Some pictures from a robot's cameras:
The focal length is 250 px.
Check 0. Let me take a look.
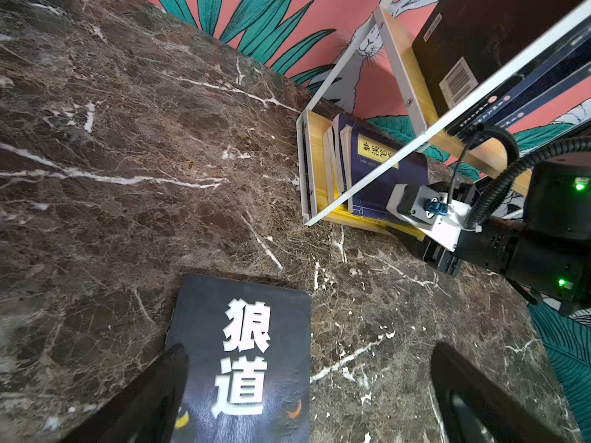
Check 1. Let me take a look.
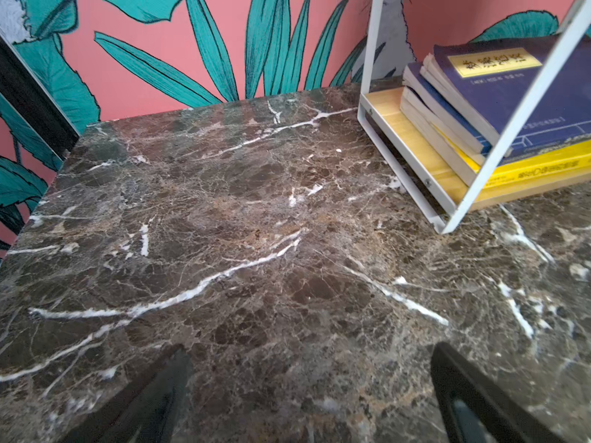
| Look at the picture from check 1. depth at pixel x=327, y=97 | 39.7 cm |
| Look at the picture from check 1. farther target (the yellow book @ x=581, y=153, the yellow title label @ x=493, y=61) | the yellow title label |
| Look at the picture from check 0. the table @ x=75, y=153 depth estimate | 26.4 cm |
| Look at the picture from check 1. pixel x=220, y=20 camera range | 34.6 cm |
